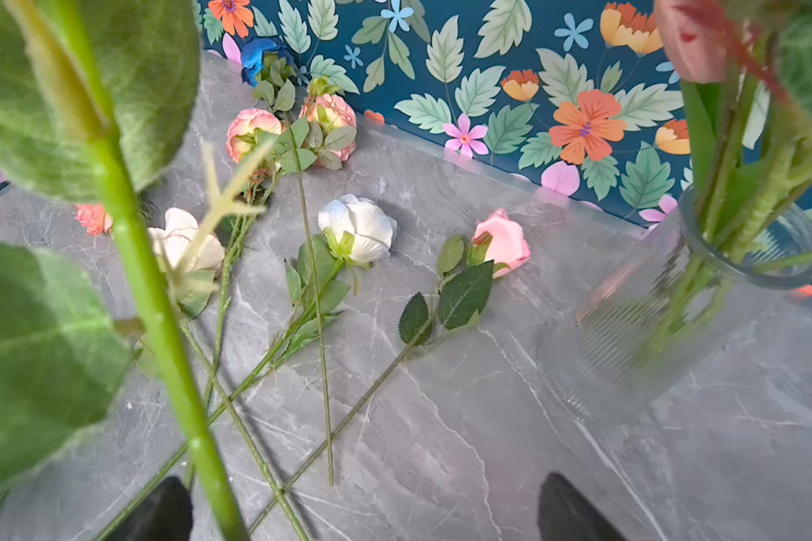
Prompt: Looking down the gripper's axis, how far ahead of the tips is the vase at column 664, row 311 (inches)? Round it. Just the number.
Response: 6

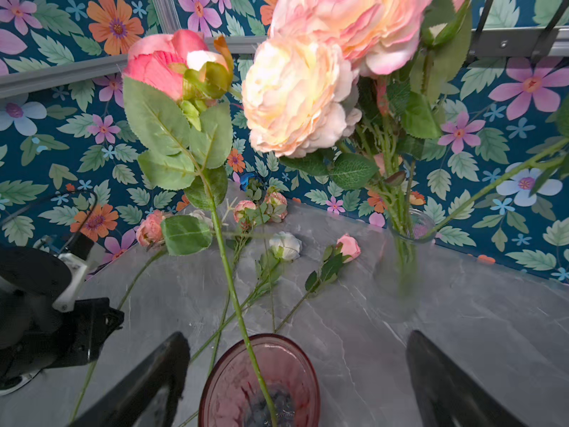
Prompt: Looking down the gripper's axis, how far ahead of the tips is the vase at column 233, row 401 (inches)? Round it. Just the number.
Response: 2

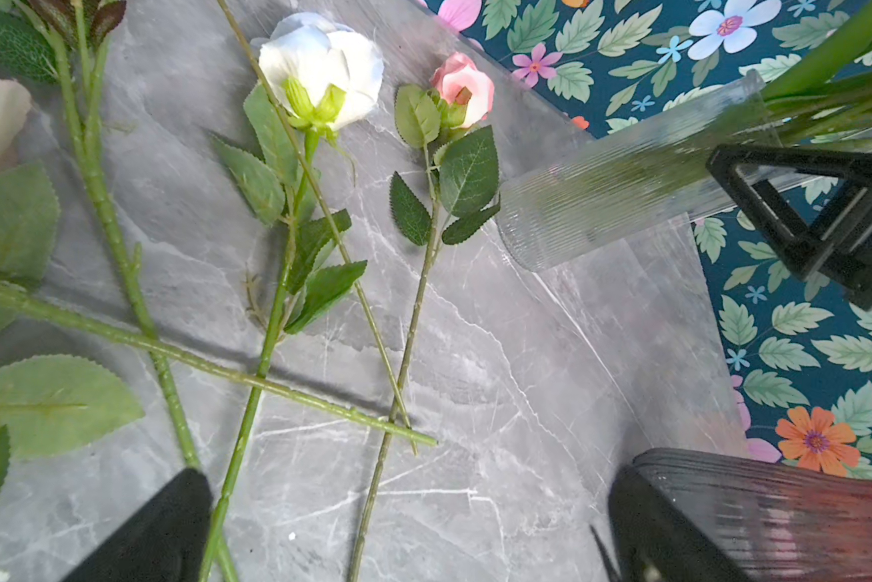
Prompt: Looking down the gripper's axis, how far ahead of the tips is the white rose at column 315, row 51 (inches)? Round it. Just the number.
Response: 8

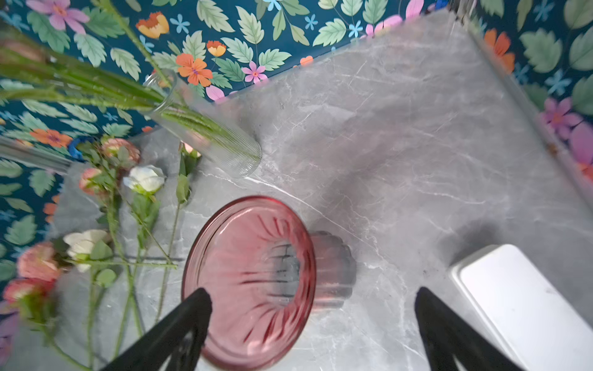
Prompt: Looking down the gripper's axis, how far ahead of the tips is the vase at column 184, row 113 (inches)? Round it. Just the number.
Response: 9

